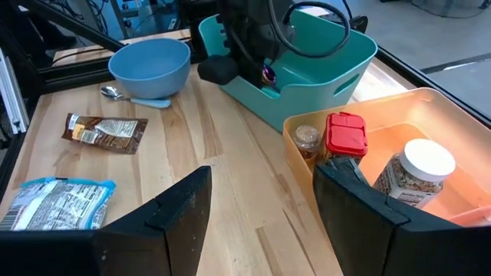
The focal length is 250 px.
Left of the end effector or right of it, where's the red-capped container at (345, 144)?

right

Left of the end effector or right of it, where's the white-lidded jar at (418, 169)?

right

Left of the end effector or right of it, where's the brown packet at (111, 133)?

left

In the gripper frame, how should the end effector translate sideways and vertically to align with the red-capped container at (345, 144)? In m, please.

right: 0.107 / down: 0.056

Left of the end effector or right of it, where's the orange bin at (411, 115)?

right

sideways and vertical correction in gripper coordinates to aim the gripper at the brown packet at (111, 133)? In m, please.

left: 0.233 / down: 0.087

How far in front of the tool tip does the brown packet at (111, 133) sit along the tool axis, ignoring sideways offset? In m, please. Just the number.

0.295

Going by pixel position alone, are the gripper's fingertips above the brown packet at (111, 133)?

no

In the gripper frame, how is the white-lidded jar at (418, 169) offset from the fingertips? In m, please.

right: 0.156 / down: 0.057 / forward: 0.115

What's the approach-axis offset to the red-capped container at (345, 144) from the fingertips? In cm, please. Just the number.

17.3

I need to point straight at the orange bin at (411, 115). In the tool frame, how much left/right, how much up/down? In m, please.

right: 0.266 / down: 0.057

